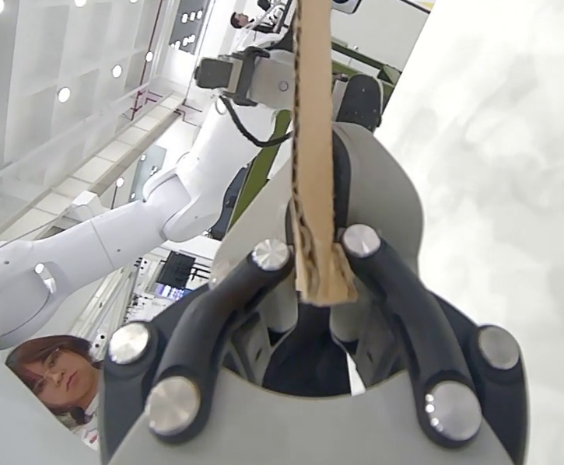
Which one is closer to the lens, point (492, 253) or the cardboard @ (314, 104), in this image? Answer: The cardboard @ (314, 104), I think.
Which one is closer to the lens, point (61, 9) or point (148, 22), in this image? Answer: Point (61, 9), I think.
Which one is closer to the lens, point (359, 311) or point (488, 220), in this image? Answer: Point (359, 311), I think.
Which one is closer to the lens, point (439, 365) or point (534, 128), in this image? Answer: Point (439, 365), I think.
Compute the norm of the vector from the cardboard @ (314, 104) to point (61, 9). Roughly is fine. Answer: It's about 602 centimetres.
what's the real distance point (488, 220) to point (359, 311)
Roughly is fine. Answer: My estimate is 29 centimetres.
